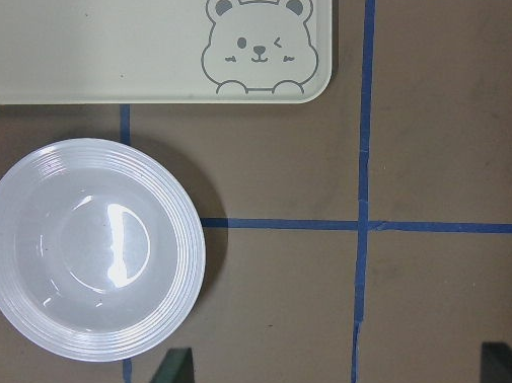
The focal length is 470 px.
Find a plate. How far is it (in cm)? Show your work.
Location: (89, 249)
Edge pixels: (92, 139), (92, 361)
Size in the image = 361 − 139 = 222 px
Actual size ≈ 22.4 cm
Depth = focal length × actual size ÷ size in the image = 470 × 22.4 ÷ 222 = 47.4 cm
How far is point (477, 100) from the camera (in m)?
0.472
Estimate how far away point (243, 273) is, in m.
0.493
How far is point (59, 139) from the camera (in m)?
0.480
